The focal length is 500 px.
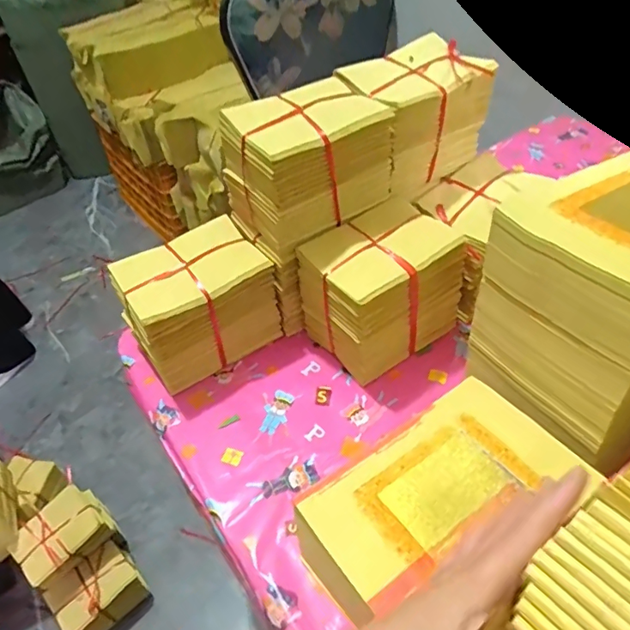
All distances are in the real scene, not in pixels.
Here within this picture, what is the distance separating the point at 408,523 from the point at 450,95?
0.463 meters

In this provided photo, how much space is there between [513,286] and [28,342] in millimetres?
1757

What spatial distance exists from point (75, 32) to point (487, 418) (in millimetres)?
1865

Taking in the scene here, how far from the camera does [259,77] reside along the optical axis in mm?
1178

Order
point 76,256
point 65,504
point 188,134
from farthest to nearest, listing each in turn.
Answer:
point 76,256 → point 188,134 → point 65,504

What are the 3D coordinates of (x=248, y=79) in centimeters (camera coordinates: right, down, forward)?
(-15.7, -55.5, 118.8)

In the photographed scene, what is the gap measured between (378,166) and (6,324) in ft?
5.223

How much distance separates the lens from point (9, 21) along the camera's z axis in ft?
6.711

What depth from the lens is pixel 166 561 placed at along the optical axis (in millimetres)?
1239

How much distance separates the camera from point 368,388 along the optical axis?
60.6 cm

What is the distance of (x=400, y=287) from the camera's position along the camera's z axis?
1.741 feet

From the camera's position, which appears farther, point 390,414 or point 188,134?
point 188,134

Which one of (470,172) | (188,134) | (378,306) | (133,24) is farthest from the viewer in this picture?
(133,24)

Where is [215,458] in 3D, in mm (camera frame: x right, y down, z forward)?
(-109, 157, 553)

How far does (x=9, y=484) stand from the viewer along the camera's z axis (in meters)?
1.109

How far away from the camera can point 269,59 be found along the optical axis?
117.2 centimetres

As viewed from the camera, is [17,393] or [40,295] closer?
[17,393]

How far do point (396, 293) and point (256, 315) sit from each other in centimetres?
17.7

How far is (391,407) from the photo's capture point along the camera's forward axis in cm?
58.6

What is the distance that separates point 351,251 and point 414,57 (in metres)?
0.273

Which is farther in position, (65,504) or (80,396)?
(80,396)

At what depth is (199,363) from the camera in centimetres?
60.2

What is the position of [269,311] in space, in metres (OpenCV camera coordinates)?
(-0.055, -0.004, 0.622)
